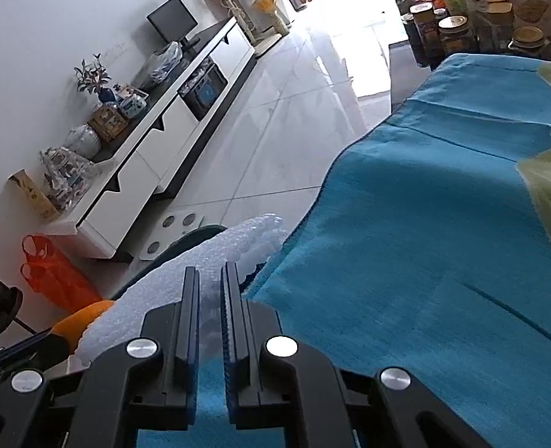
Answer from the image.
<question>dist the spot at pixel (367, 41) to the spot at pixel (21, 294)? I need it in centimeters.</question>
<answer>234.0 cm</answer>
<question>The spot at pixel (458, 17) — depth? I need it in centimeters.</question>
<answer>75.9 cm</answer>
<question>Taking depth into account, what's the distance between the spot at pixel (254, 351) and the spot at pixel (440, 9)? I need it in centimeters.</question>
<answer>106.9 cm</answer>
<question>From this vantage point, how far off is the spot at pixel (511, 307)? I need it in centimeters.</question>
<answer>14.5 cm</answer>
